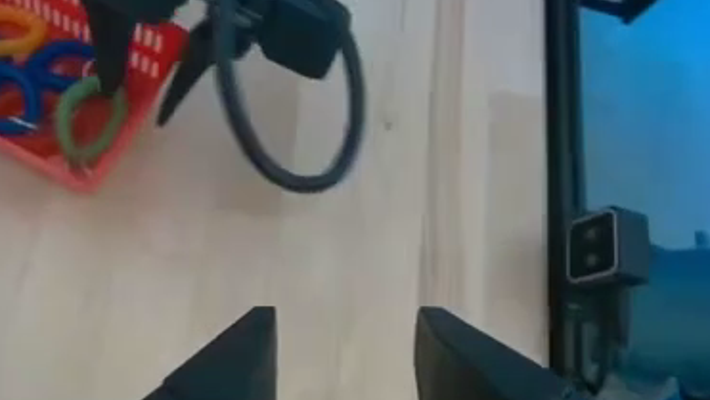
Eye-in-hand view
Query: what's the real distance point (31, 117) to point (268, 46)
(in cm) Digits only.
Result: 17
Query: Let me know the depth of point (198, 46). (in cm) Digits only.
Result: 31
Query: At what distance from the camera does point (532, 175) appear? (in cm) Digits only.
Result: 47
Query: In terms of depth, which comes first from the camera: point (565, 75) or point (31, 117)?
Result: point (31, 117)
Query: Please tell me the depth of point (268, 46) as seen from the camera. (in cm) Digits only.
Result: 30
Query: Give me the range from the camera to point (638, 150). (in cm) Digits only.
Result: 153
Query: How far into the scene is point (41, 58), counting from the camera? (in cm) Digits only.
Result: 37
